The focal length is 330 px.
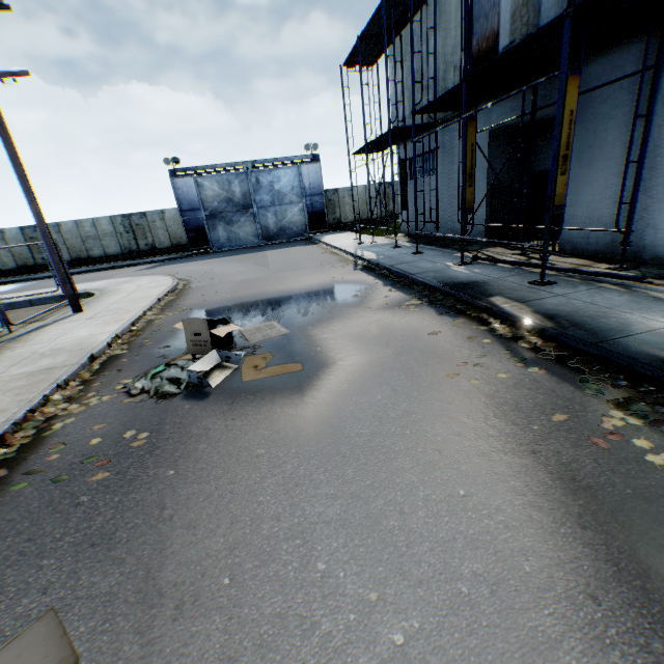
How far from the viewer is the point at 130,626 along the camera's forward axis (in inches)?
84.0

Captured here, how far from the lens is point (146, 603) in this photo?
7.39 ft

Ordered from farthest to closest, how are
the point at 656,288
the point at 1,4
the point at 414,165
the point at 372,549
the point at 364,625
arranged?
the point at 414,165, the point at 1,4, the point at 656,288, the point at 372,549, the point at 364,625

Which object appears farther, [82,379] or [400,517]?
[82,379]

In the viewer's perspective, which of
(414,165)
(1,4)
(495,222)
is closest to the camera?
(1,4)

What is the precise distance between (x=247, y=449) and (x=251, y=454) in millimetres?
113

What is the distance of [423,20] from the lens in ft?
46.9

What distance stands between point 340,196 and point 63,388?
1045 inches

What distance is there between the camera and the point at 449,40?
1291cm

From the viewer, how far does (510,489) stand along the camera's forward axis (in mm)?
2742

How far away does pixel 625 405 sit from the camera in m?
3.51

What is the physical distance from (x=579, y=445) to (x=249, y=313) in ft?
23.7

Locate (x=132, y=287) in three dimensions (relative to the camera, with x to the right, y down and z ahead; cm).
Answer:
(-814, -180, 1354)

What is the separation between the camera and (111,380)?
5750mm

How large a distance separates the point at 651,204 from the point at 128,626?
1114 cm

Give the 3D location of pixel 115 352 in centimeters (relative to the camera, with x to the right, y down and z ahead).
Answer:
(-457, 43, 702)

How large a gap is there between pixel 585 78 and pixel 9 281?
3181 centimetres

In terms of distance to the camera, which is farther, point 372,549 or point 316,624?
point 372,549

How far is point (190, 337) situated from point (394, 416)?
4.03 m

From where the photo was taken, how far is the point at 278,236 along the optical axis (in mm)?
28062

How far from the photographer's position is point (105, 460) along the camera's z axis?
371 centimetres

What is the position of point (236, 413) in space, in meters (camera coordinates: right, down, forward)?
(-1.24, 1.06, 4.30)

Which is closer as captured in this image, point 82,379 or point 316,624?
point 316,624
